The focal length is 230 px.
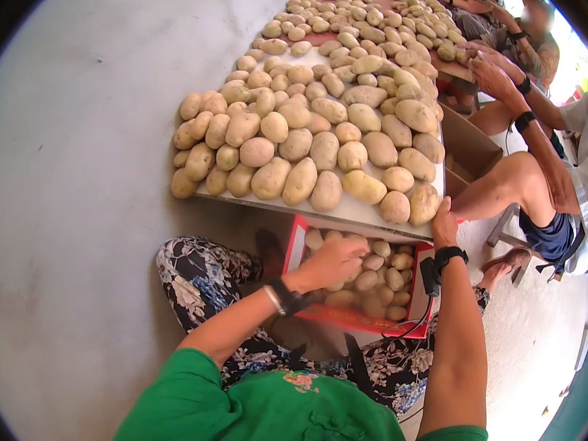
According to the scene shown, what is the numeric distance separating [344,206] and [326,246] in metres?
0.106

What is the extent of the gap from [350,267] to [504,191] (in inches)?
15.08

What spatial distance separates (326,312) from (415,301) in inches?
10.46

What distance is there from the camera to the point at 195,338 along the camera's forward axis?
26.3 cm

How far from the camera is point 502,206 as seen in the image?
33.6 centimetres

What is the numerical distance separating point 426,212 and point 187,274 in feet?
1.518

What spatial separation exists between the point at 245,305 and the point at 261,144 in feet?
0.919

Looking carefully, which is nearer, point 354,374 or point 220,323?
point 220,323

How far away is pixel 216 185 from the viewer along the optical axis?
1.463 feet

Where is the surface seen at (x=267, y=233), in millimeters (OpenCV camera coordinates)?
(-93, 46, 786)

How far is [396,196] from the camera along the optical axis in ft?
1.174

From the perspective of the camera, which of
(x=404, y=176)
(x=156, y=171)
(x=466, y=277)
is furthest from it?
(x=156, y=171)

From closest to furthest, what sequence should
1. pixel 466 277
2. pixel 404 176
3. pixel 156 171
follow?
pixel 466 277 < pixel 404 176 < pixel 156 171

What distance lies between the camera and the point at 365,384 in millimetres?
349

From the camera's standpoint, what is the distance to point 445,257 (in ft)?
0.963

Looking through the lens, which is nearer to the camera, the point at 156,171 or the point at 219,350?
the point at 219,350

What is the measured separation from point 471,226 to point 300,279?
0.803 m

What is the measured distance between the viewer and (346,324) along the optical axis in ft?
1.666

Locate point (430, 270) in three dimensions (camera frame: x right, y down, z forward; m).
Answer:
(0.238, 0.083, 0.337)

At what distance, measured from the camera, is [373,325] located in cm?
50.9

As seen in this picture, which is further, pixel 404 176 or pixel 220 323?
pixel 404 176

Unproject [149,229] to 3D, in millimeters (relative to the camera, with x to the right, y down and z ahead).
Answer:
(-321, 15, 431)

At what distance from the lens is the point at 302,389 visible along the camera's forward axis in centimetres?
22.9
